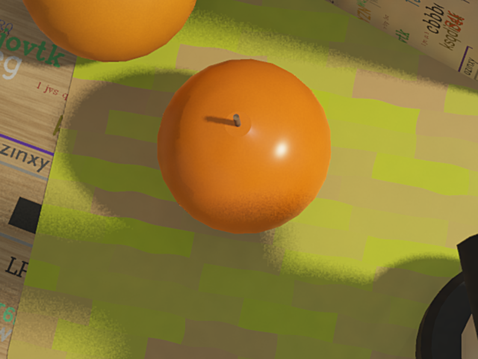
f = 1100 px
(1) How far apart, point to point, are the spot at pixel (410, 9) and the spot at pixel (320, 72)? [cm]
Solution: about 5.8cm
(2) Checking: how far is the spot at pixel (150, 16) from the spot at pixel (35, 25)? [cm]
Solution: about 8.8cm
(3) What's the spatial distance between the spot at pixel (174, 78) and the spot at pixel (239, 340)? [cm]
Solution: about 12.6cm
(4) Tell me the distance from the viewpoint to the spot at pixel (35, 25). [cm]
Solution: about 52.8cm
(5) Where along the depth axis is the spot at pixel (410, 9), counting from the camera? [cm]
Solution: about 47.1cm
